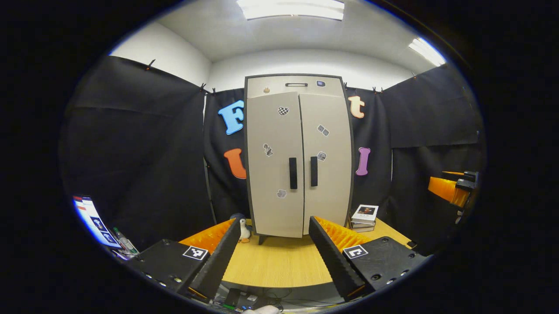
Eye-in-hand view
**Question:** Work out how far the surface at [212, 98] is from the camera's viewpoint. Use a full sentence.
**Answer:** The estimated depth of the surface at [212, 98] from the camera is 121 centimeters.

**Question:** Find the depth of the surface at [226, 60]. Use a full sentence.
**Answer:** The surface at [226, 60] lies at roughly 163 centimeters from the camera.

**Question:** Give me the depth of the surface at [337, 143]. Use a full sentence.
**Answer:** From the lens, the surface at [337, 143] is about 60 centimeters away.

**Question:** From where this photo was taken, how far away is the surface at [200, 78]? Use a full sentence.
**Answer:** The surface at [200, 78] is at a depth of 147 centimeters.

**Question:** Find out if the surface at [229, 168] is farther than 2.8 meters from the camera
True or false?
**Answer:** false

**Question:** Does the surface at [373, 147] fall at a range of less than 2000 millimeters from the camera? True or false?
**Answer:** true

